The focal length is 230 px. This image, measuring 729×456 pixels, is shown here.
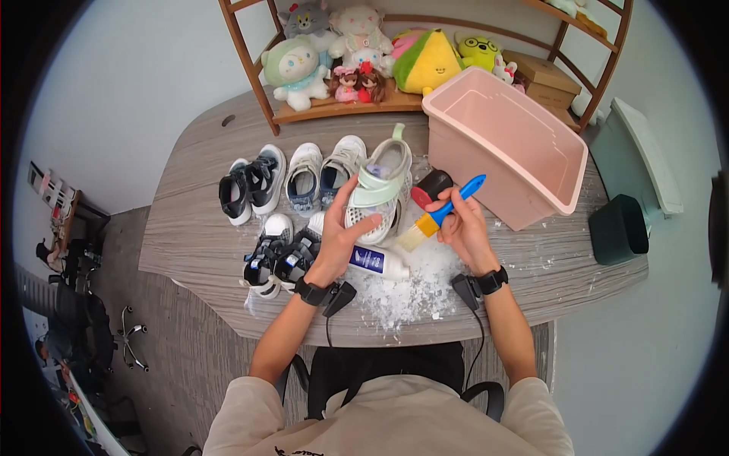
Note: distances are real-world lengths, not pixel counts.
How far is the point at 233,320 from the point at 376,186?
41.8cm

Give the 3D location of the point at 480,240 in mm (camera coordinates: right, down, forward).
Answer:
(169, 17, 335)

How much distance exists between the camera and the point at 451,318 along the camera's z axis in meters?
0.406

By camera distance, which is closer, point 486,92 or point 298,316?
point 298,316

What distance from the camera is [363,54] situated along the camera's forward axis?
488mm

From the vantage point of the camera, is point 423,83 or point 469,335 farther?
point 423,83

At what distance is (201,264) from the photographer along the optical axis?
469 millimetres

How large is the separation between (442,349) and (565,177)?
0.533 meters

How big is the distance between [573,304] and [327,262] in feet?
1.880

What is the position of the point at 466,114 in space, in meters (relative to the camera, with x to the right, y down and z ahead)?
(0.242, -0.294, 0.510)

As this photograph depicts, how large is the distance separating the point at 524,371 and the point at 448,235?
30.9cm

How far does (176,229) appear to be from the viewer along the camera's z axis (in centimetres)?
51.0

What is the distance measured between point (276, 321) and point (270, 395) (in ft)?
0.429

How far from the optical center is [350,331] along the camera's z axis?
41.1 cm

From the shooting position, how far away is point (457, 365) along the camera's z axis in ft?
1.892

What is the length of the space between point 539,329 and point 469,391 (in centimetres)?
86.2

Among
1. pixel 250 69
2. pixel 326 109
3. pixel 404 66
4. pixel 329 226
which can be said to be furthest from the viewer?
pixel 326 109

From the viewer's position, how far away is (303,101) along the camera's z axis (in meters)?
0.527

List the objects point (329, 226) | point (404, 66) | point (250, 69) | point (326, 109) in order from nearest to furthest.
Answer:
point (329, 226) → point (250, 69) → point (404, 66) → point (326, 109)

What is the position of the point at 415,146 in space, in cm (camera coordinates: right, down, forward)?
(10.7, -20.1, 53.6)

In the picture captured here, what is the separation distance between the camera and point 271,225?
0.454m

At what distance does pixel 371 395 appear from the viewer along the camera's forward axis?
1.338 feet

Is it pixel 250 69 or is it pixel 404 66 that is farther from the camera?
pixel 404 66
